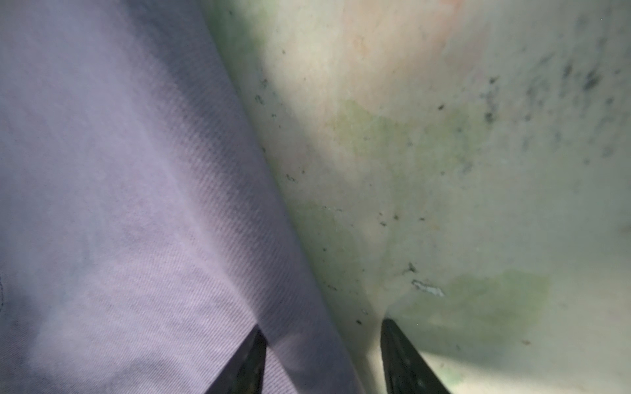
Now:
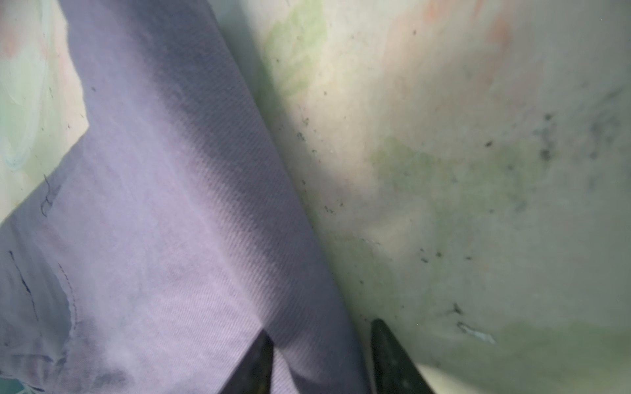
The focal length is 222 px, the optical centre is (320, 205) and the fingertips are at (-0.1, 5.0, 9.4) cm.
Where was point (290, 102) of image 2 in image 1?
[246, 62]
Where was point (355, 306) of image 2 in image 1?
[319, 274]
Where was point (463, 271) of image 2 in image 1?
[417, 232]
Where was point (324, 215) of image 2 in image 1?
[286, 183]
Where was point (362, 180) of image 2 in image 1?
[323, 146]
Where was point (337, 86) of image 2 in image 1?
[296, 44]
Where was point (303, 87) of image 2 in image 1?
[260, 44]
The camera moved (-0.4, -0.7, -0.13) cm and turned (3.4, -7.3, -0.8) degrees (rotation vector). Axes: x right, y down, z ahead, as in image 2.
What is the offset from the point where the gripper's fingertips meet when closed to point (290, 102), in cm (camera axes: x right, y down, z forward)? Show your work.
Match in image 1: (246, 62)
Lens distortion: small
Corrected for the turn = (246, 62) rotated by (-3.4, 7.3, 0.8) degrees = (280, 83)
Shift in y = 83 - 102 = -19 px
Pixels from centre = 83 - 205 = -122 px
Depth = (focal length × move down - pixels from centre × move ahead) / shift = (222 × (-0.7) - (-122) × (-0.13)) / (-19) = (-155.4 - 15.86) / (-19) = -171.26 / (-19) = 9.0 cm
Right of the camera ≈ -1.2 cm
Down from the camera ≈ -3.9 cm
From the fingertips = (right, down, depth) - fingertips = (-1.2, -3.9, 9.0) - (-0.1, 5.0, 9.4) = (-1.1, -8.9, -0.4) cm
Between the fingers? no
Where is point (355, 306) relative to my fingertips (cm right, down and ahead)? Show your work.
Match in image 1: (319, 274)
Lens distortion: small, but non-square pixels can throw off triangulation
Depth ≈ 9.7 cm
Right of the camera ≈ 1.5 cm
Down from the camera ≈ 4.1 cm
From the fingertips = (right, down, depth) - fingertips = (1.5, 4.1, 9.7) - (-0.1, 5.0, 9.4) = (1.6, -0.9, 0.3) cm
Between the fingers? maybe
